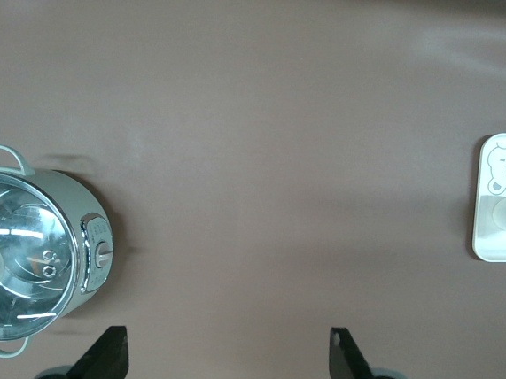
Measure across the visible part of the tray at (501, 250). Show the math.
Real size ≈ 22.3 cm
Edges: (501, 134), (501, 262)
Size in pixels = 262 − 134 = 128 px
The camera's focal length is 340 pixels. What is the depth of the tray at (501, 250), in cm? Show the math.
Distance = focal length × real size / size in pixels = 340 × 22.3 / 128 = 59.2 cm
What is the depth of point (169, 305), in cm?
62.0
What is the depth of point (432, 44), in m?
0.566
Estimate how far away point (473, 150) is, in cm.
58.6
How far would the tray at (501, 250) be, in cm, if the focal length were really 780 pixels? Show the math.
Distance = focal length × real size / size in pixels = 780 × 22.3 / 128 = 135.9 cm
